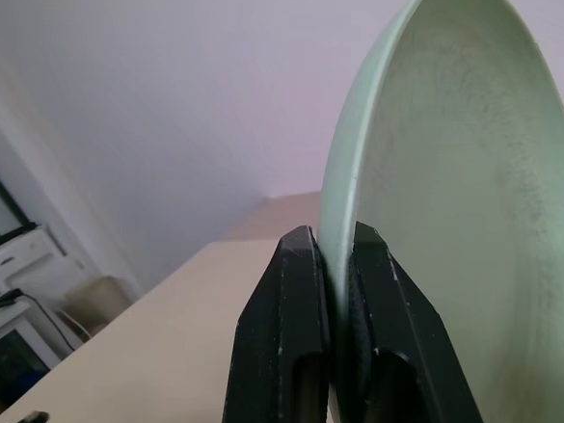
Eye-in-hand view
> Could you check which is nearer to the camera, the spot at (x=365, y=131) or the spot at (x=390, y=169)?
the spot at (x=365, y=131)
> Seen from the camera, which is farther off, the spot at (x=282, y=293) or the spot at (x=562, y=311)?
the spot at (x=562, y=311)
> What depth does the camera see the spot at (x=350, y=224) at?
2.9 inches
> Find the distance between the spot at (x=409, y=283) and the camera.
2.6 inches
